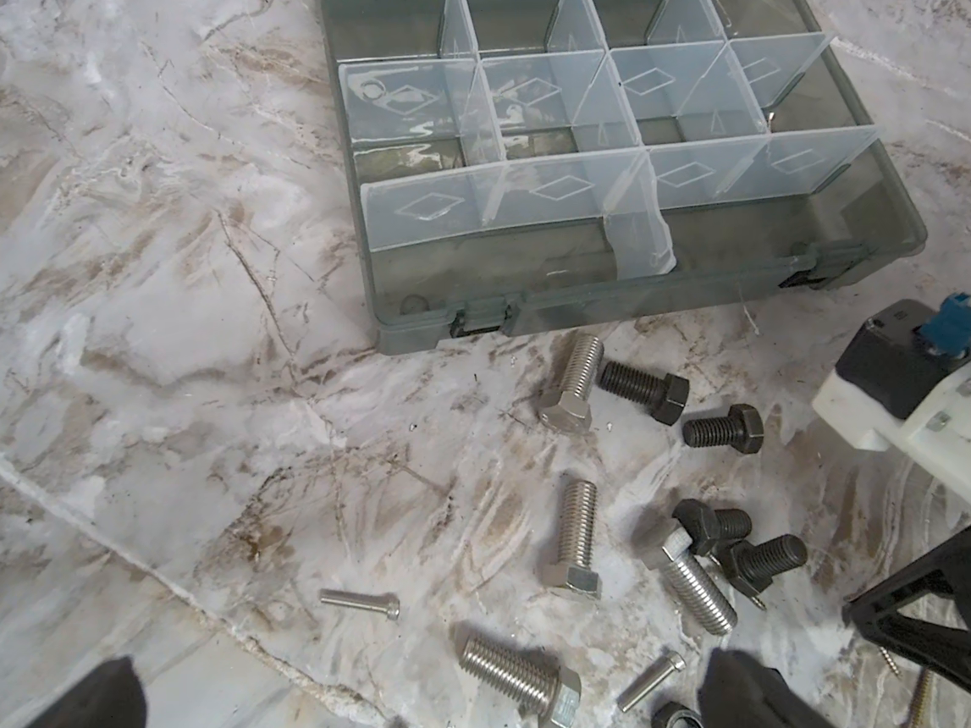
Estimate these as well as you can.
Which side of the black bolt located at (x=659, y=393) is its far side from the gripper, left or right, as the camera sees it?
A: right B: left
A
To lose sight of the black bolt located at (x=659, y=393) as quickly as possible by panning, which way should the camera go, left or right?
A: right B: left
B
